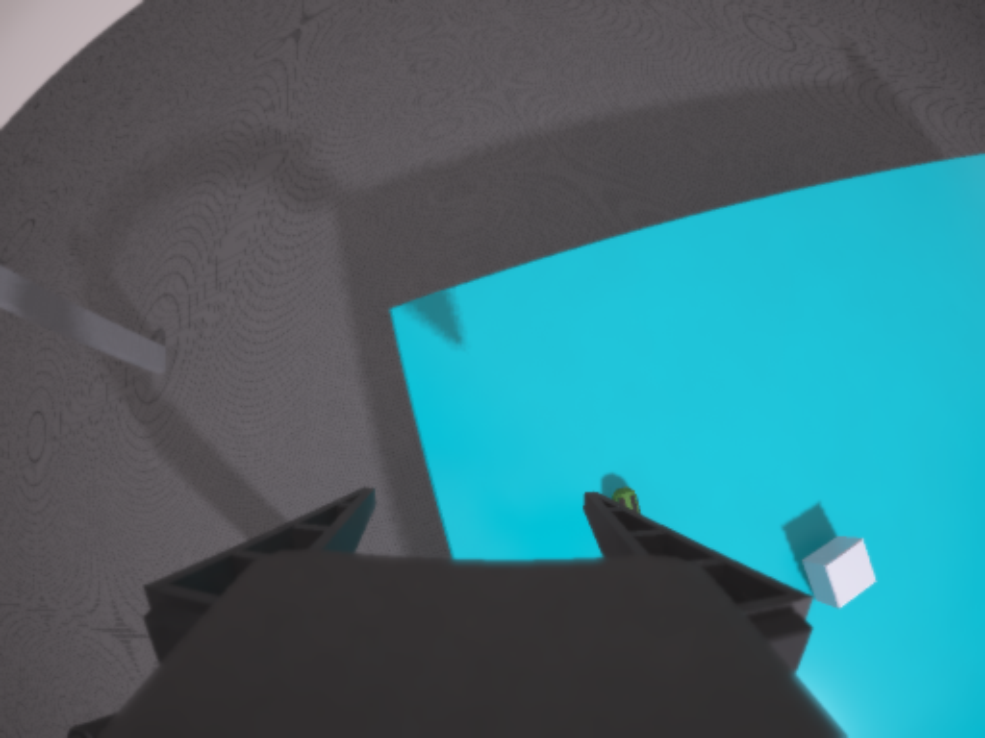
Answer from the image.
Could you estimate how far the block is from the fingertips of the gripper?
19.6 centimetres

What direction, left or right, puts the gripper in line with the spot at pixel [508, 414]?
right

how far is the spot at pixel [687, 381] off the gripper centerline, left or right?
right 11.4 centimetres

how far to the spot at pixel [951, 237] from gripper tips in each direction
right 37.0 centimetres, up 13.5 centimetres, forward 10.4 centimetres

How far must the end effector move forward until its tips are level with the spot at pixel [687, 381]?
10.6 centimetres

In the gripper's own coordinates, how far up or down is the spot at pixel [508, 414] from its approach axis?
up 0.5 centimetres

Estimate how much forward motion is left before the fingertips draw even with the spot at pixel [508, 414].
11.6 centimetres

